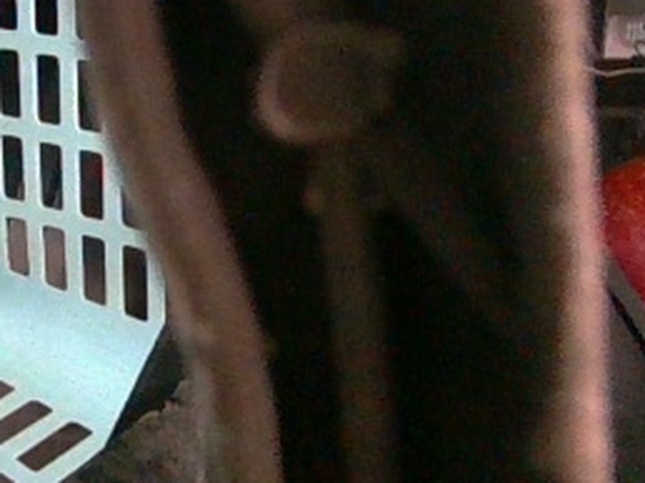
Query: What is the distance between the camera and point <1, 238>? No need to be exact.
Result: 31 cm
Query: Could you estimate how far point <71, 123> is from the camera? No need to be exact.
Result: 29 cm
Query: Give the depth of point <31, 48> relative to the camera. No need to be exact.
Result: 28 cm
